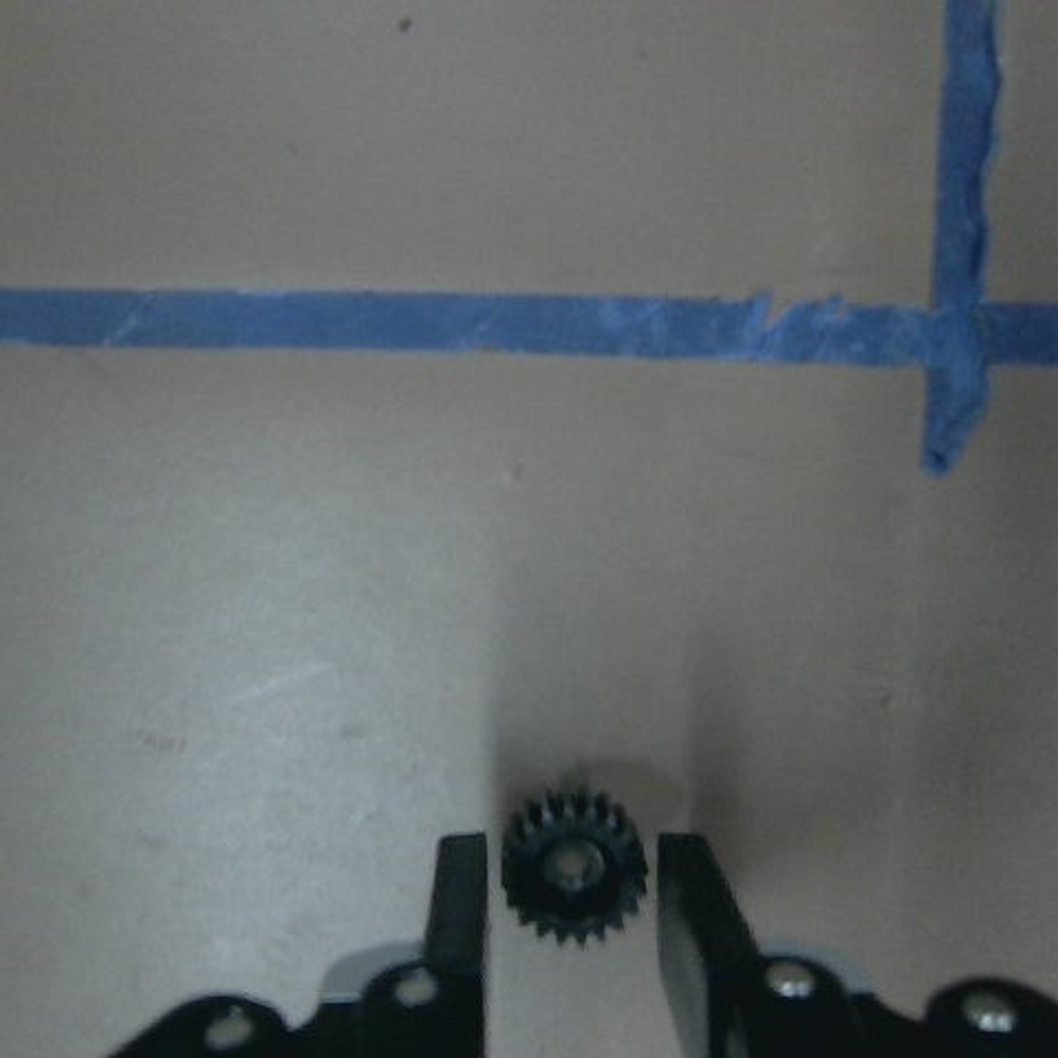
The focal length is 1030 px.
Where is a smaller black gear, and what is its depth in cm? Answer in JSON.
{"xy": [571, 849], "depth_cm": 16.5}
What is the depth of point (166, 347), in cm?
17.9
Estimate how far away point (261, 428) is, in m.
0.177
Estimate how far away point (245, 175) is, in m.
0.178
